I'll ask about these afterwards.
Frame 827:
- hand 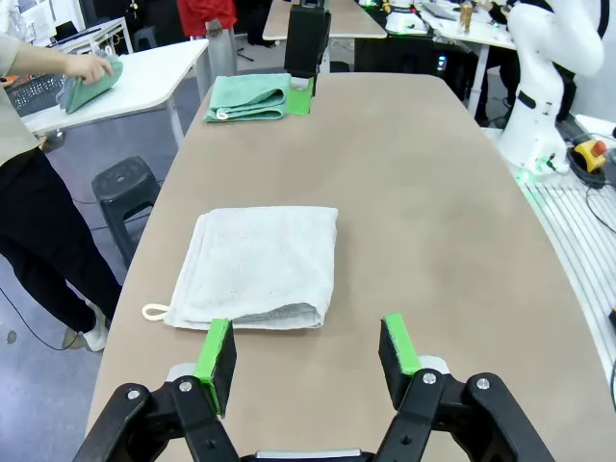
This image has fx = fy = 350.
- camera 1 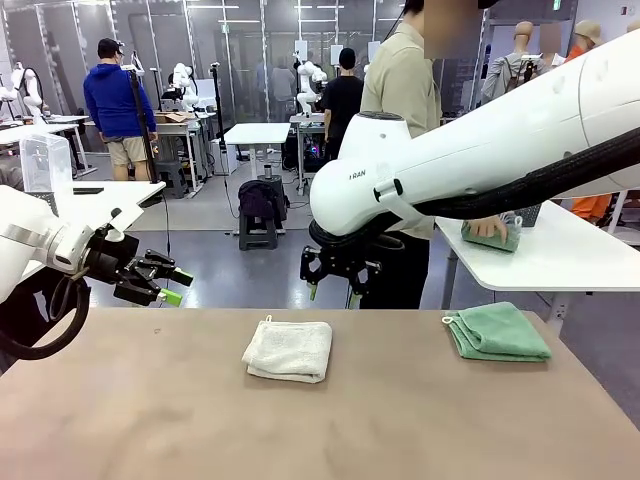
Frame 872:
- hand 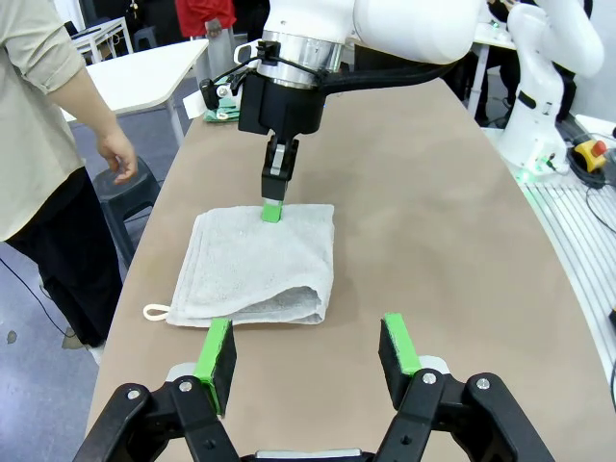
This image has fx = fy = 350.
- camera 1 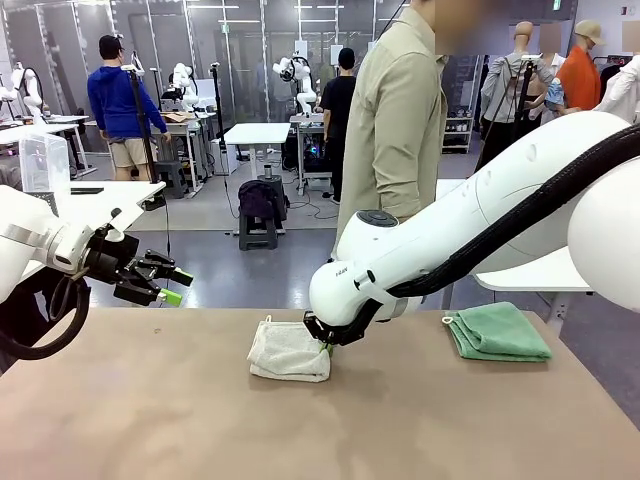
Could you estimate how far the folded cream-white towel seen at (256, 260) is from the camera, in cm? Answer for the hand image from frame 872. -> About 43.3 cm
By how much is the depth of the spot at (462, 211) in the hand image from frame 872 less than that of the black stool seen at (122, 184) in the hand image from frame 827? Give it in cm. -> 84.5 cm
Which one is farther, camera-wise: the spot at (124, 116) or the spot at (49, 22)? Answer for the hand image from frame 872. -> The spot at (124, 116)
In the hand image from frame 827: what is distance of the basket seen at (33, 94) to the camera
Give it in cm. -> About 89.2 cm
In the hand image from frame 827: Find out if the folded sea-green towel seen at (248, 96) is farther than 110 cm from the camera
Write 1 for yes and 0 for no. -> 0
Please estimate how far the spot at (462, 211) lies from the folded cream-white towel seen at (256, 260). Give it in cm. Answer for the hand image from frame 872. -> About 30.1 cm
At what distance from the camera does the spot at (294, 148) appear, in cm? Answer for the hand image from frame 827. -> About 59.3 cm
